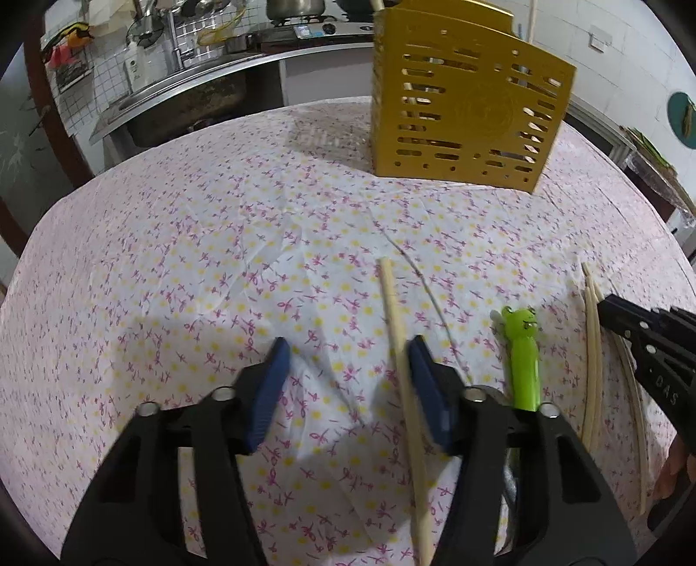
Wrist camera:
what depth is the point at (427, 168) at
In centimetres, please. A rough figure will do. About 19 cm.
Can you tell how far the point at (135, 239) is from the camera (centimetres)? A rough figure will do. I'd estimate 16 cm.
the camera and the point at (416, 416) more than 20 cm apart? no
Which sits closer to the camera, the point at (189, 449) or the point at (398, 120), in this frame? The point at (189, 449) is nearer the lens.
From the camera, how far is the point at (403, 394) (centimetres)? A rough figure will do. 11 cm.
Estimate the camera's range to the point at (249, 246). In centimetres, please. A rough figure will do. The depth is 15 cm.
